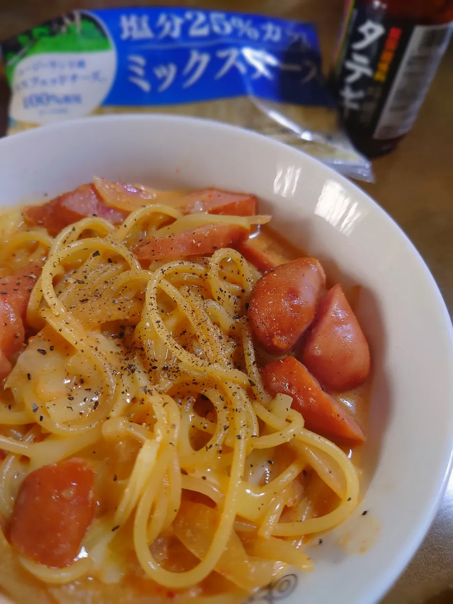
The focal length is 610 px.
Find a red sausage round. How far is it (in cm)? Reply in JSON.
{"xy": [53, 512], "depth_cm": 17.3}
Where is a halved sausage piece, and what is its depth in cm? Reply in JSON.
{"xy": [191, 243], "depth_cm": 22.4}
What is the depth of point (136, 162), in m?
0.250
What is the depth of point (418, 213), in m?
0.310
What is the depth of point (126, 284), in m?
0.212
